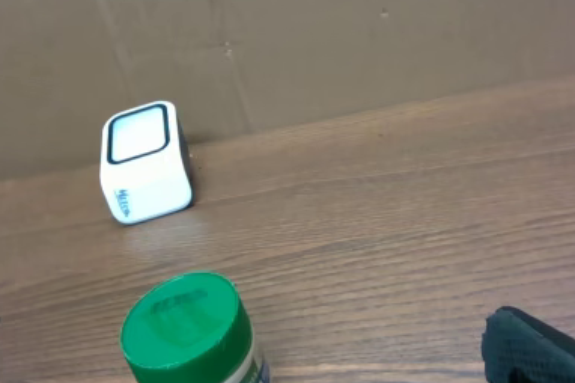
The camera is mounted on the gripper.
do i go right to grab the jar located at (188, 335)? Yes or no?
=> No
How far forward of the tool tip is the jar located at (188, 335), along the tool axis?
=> Approximately 0.110 metres
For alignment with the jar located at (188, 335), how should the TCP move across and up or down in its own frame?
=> Left: 0.032 metres, down: 0.113 metres
